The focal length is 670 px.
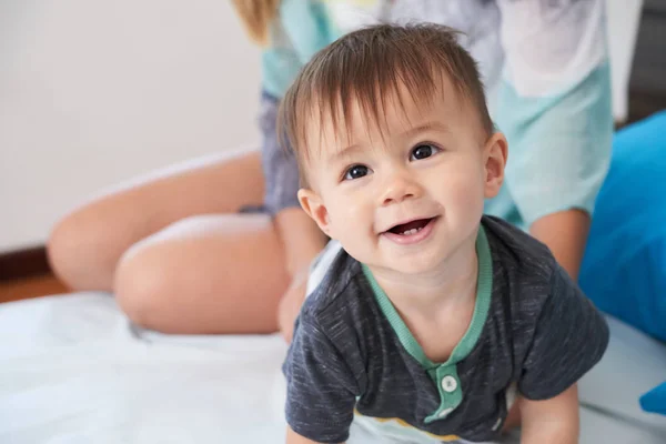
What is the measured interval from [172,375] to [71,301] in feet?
0.87

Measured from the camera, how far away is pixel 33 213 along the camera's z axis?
163 centimetres

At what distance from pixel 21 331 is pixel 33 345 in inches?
1.8

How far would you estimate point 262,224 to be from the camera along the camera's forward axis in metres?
0.99

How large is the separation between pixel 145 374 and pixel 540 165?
0.54 m

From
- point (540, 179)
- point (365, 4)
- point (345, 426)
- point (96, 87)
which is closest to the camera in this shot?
point (345, 426)

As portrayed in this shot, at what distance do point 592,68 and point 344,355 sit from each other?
16.7 inches

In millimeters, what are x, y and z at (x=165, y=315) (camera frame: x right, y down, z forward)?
(-229, 129, 924)

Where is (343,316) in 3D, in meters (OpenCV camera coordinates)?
(0.01, 0.08, 0.59)

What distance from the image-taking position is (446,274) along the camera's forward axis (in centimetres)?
58

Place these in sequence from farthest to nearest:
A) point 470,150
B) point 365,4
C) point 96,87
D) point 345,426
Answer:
point 96,87, point 365,4, point 345,426, point 470,150

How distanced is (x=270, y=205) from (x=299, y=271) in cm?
17

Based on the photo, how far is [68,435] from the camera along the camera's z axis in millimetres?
749

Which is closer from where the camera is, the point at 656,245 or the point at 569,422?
the point at 569,422

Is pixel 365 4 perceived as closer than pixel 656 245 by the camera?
No

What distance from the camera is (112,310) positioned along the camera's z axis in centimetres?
100

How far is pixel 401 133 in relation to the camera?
509 millimetres

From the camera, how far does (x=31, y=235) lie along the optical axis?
1.65 m

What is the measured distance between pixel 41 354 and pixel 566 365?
25.9 inches

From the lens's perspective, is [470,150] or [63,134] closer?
[470,150]

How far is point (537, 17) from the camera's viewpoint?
744 mm

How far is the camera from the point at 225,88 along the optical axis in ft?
5.61

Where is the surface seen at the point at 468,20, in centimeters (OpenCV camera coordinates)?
(17, -26, 85)
